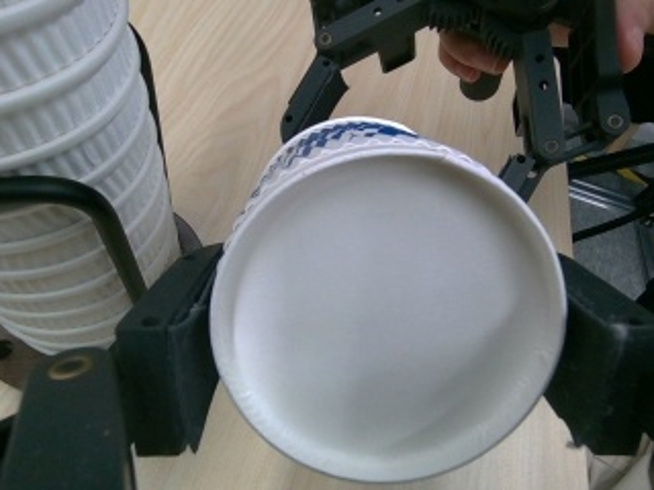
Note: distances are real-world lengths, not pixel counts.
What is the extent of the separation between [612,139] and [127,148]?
15.9cm

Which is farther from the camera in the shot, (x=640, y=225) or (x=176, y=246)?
(x=640, y=225)

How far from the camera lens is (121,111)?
115 mm

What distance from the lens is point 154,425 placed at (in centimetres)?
7.1

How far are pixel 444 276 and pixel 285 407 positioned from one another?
0.038 m

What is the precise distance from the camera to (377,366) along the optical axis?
0.268 feet

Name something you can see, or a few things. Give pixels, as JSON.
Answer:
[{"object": "wire holder", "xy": [48, 194]}]

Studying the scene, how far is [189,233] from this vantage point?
0.762ft

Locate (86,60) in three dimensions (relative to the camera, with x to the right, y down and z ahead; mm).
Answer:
(-52, -40, 95)

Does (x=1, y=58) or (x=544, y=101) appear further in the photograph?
(x=544, y=101)

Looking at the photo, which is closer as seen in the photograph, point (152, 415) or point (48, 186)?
point (152, 415)

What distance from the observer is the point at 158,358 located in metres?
0.068

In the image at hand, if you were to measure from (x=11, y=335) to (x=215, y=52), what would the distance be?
0.823 ft

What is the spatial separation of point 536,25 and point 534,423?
0.185 m

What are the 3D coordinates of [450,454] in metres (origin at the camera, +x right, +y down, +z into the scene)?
(0.023, 0.038, 0.080)

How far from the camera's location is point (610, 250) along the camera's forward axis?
4.046 ft

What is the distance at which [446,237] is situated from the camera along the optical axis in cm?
7.7

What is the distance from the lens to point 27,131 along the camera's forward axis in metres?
0.094
